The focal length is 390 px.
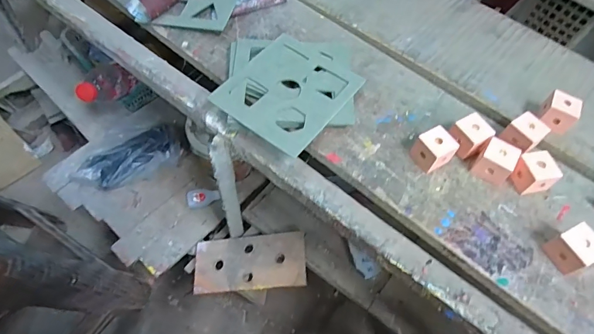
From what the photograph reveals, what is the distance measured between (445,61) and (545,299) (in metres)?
0.293

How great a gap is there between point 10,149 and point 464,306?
1133mm

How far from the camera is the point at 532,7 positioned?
0.722 m

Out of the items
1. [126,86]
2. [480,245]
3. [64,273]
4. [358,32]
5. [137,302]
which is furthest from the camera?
[137,302]

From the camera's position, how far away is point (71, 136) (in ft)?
3.791

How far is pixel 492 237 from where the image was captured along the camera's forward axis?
1.246ft

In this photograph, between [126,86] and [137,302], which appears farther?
[137,302]

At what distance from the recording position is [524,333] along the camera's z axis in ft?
1.176

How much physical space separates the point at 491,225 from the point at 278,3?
381 millimetres

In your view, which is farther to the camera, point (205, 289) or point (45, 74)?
point (45, 74)

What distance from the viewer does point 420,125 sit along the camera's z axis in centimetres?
44.7

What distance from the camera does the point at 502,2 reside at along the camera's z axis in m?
0.999

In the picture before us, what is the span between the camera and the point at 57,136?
1.141 metres

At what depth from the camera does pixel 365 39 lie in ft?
1.689

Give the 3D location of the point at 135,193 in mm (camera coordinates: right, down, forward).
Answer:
(-303, 49, 736)

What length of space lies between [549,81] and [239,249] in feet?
1.719

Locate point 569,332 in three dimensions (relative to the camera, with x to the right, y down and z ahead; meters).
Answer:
(0.233, 0.142, 0.337)

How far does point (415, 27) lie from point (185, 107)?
32.0cm

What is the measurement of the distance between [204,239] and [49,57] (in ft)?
1.832

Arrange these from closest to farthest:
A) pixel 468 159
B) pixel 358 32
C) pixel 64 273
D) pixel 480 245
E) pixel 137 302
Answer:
pixel 480 245 < pixel 468 159 < pixel 358 32 < pixel 64 273 < pixel 137 302

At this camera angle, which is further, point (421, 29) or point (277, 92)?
point (421, 29)

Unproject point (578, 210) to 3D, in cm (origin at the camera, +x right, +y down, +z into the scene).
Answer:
(28.7, 4.4, 40.2)

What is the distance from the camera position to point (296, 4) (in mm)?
543
